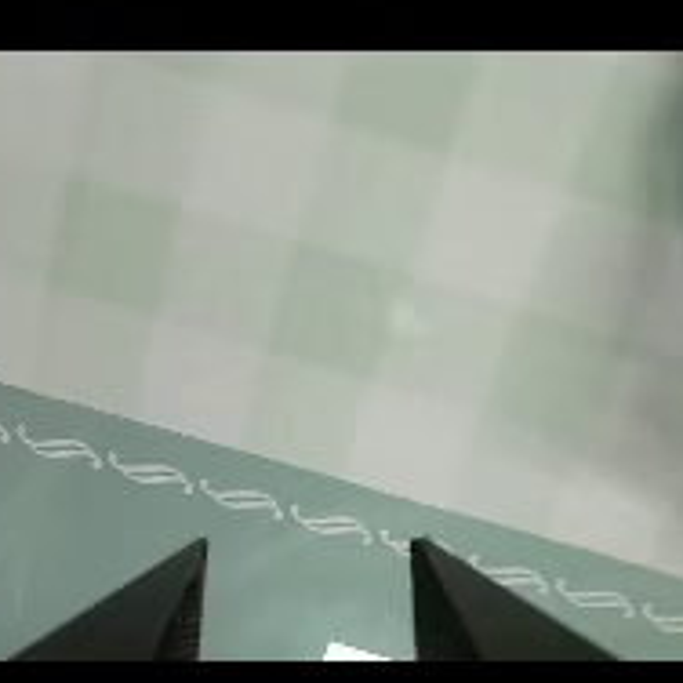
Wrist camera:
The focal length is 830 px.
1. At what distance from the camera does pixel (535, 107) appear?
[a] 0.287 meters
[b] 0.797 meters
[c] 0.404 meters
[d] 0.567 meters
[a]
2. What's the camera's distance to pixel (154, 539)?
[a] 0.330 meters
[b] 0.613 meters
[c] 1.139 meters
[a]
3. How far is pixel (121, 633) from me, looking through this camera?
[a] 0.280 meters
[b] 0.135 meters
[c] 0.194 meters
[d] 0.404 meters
[b]
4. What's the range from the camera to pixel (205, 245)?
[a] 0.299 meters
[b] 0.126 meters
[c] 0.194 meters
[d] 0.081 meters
[a]
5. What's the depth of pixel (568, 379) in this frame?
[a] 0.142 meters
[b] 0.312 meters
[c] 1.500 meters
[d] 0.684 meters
[b]
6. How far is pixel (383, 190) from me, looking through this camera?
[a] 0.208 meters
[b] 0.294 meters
[b]
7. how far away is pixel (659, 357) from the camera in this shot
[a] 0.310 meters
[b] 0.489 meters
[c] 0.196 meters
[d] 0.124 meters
[a]
